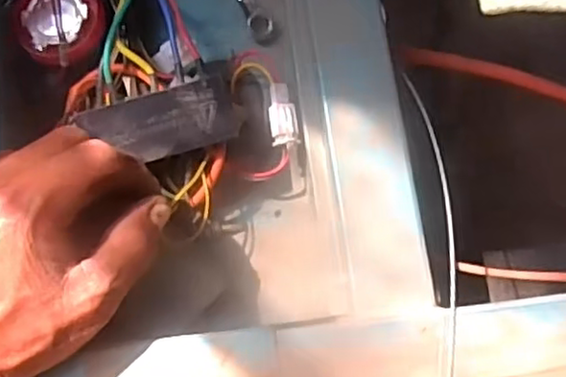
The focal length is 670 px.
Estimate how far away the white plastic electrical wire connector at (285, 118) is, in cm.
37.0
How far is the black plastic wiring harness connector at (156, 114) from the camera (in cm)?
34.9
